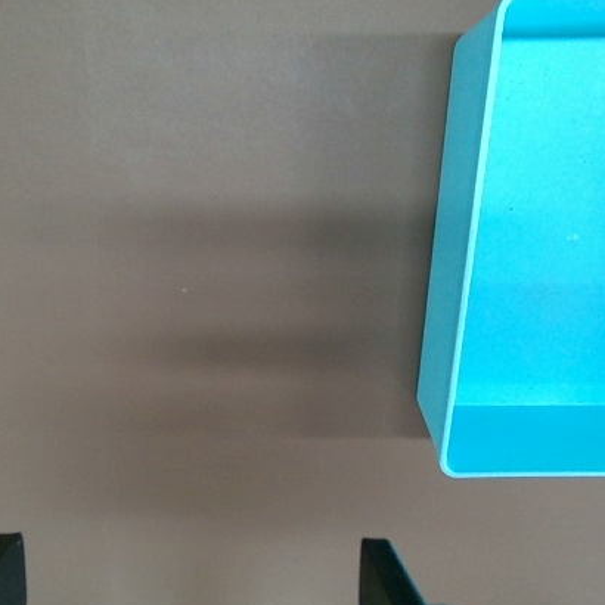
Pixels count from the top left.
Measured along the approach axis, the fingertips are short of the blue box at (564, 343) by 0.331 m.
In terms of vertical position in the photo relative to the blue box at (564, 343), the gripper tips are further down.
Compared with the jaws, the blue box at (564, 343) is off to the right.
